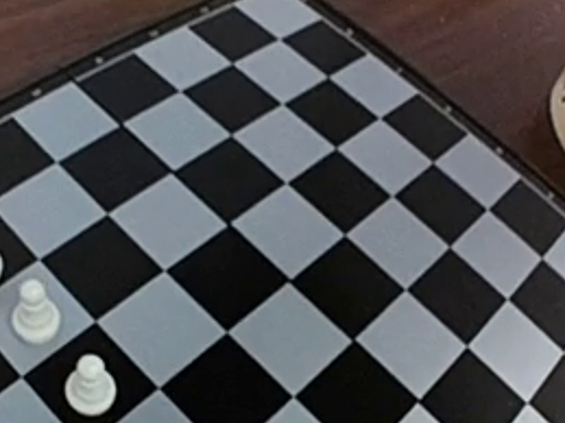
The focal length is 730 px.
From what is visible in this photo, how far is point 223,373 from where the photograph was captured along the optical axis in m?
0.238

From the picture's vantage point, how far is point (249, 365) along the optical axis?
0.242 m

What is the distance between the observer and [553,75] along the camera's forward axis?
1.369ft

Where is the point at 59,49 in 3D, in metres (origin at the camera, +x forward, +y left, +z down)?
(0.336, 0.106, -0.079)

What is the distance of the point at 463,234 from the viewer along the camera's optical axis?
0.300 m

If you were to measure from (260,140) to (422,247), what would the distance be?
7.9 cm

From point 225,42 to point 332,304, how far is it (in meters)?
0.142

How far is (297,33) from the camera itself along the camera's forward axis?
354 mm

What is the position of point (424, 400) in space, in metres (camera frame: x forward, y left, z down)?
(0.249, -0.050, 0.066)

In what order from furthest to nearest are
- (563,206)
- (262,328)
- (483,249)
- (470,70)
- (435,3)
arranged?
(435,3) > (470,70) > (563,206) > (483,249) > (262,328)

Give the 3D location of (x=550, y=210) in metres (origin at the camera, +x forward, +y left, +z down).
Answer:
(0.322, -0.123, -0.002)

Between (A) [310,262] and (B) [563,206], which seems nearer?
(A) [310,262]

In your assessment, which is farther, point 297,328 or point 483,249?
point 483,249

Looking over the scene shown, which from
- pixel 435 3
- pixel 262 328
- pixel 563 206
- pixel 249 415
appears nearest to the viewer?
pixel 249 415

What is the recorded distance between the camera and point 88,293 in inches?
9.64

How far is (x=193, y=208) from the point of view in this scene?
276 mm

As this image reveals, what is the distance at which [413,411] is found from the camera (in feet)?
0.805

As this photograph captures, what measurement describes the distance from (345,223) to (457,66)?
0.156 metres

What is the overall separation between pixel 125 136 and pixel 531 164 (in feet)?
0.614

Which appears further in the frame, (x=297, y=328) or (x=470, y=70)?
(x=470, y=70)

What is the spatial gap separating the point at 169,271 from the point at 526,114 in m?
0.229

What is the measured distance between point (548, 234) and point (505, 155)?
0.152ft

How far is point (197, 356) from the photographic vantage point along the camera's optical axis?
0.240 metres
